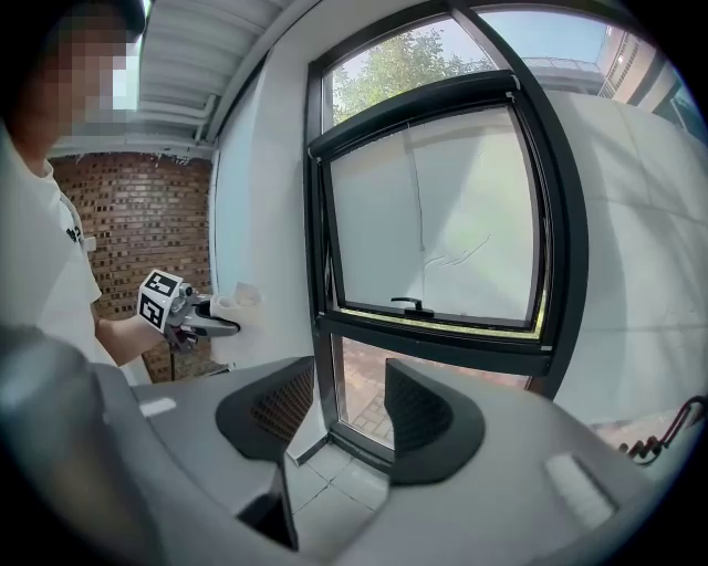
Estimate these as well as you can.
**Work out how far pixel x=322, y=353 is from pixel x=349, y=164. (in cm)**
88.5 centimetres.

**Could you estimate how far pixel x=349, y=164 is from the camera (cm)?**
63.6 centimetres.

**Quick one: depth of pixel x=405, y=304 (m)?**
0.615 metres.

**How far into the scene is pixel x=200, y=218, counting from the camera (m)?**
1.151 metres.

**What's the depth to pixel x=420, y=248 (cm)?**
54.8 centimetres.

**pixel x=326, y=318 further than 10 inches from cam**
Yes.

